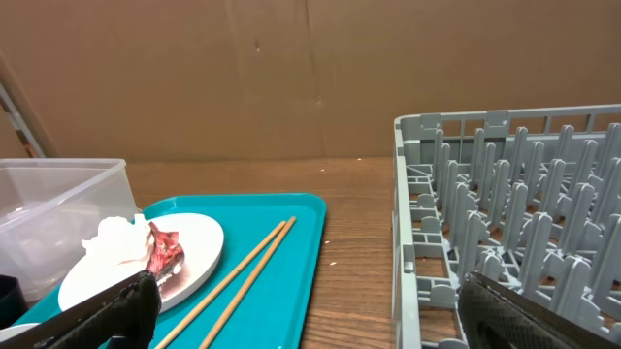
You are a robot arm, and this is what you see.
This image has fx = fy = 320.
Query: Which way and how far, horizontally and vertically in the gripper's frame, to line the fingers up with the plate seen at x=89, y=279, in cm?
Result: left: 26.5 cm / down: 20.3 cm
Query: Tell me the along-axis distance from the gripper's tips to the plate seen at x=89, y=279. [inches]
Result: 8.5 in
